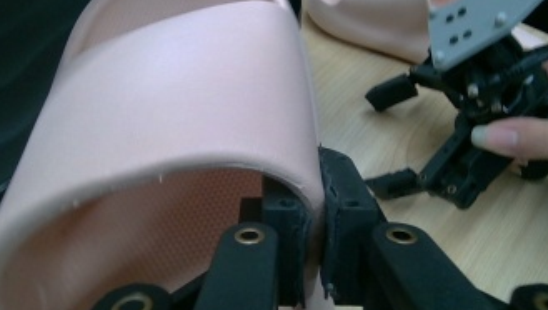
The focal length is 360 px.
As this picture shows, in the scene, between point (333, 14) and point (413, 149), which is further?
point (333, 14)

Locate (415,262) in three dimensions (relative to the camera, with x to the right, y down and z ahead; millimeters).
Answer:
(25, 19, 64)

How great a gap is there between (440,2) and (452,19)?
0.535ft

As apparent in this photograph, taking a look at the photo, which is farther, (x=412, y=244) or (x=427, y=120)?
(x=427, y=120)

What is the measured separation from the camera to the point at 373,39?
37.3cm

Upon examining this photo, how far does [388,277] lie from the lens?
6.5 cm

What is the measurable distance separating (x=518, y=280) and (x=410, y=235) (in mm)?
240

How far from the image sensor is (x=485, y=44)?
206 millimetres

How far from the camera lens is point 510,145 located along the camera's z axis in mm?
222

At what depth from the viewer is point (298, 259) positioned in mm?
82

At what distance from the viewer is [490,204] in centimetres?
28.7

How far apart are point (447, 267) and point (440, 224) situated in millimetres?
236

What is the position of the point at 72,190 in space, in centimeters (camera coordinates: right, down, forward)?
(-4.6, 0.8, 8.1)

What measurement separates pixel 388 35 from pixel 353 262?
33.0 cm

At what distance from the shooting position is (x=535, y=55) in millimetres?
220

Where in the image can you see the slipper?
(164, 109)

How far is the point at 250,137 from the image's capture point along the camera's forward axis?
8.8 centimetres

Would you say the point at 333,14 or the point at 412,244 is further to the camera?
the point at 333,14
